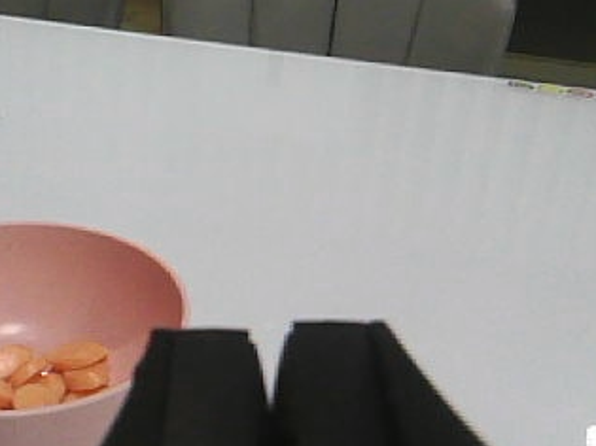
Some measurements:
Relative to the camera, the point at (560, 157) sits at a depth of 74.7 centimetres.
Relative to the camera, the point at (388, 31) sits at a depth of 129.3 centimetres.
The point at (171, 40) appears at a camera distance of 90.2 centimetres.
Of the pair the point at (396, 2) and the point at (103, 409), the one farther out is the point at (396, 2).
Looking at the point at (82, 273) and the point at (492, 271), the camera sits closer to the point at (82, 273).
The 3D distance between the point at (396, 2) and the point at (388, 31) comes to 4.0 centimetres.
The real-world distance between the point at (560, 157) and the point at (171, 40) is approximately 38.8 centimetres.
